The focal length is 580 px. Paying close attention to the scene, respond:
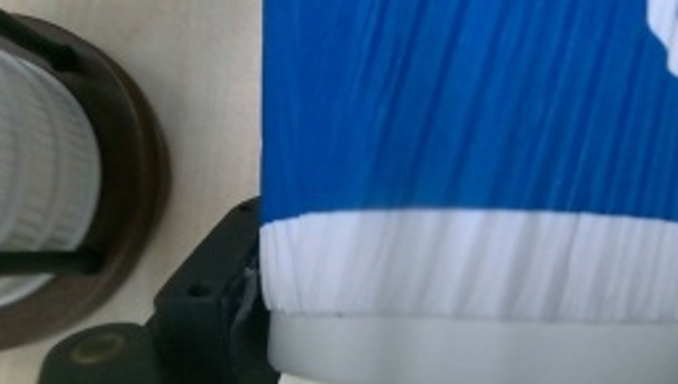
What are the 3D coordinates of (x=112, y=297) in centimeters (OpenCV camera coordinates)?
(-7.1, 3.4, 19.5)

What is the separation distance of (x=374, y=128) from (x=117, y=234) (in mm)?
149

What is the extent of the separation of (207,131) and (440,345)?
0.155 meters

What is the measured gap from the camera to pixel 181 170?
0.647 feet

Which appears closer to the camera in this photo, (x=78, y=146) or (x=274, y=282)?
(x=274, y=282)

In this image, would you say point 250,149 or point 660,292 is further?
point 250,149

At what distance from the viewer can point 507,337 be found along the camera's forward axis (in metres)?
0.055

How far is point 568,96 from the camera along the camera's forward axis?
0.052 meters

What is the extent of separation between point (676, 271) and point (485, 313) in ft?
0.071

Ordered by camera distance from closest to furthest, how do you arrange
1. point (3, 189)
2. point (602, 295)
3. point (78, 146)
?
1. point (602, 295)
2. point (3, 189)
3. point (78, 146)

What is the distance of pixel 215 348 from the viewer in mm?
72

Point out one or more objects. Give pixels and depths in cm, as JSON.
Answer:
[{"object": "holder", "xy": [125, 186], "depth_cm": 18.8}]

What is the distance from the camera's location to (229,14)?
0.202 m

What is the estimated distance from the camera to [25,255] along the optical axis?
155 millimetres

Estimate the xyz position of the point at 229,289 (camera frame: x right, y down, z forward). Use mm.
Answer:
(-13, 12, 75)

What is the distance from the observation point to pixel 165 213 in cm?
19.6

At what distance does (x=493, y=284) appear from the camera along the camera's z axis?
5.5 centimetres

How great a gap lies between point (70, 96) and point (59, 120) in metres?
0.015
